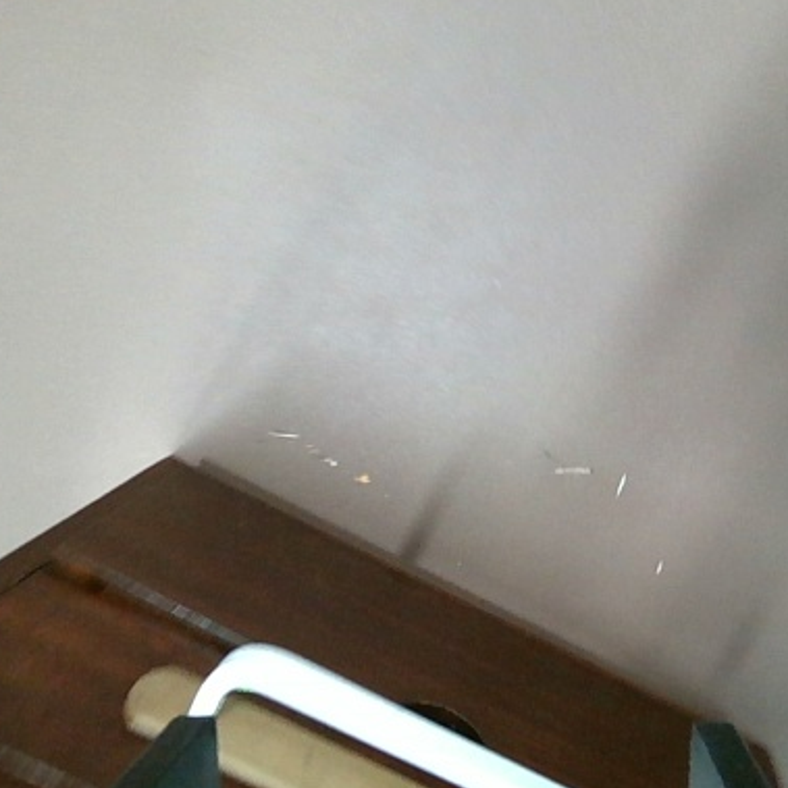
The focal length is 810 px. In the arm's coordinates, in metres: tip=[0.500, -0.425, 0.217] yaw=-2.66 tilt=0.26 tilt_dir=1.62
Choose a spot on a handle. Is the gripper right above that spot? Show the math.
Handle: at (439, 759)
Where the gripper would land: (537, 413)
Gap right in the image ≈ -0.020 m
Gap up in the image ≈ -0.066 m
Image right, in the arm's axes = (cos(yaw), sin(yaw)) = (cos(-2.66), sin(-2.66)) = (-0.886, -0.463)
Image up, in the arm's axes = (-sin(yaw), cos(yaw)) = (0.463, -0.886)
Move = gap right * image right + gap up * image up = -0.020 * (-0.886, -0.463) + (-0.066) * (0.463, -0.886) = (-0.013, 0.068) m
Goal = tip + move = (0.500, -0.425) + (-0.013, 0.068) = (0.487, -0.357) m
Distance to move = sqrt((-0.013)^2 + 0.068^2) = 0.069 m
Lined up (within 0.02 m)? 0.069 >= 0.02, so no
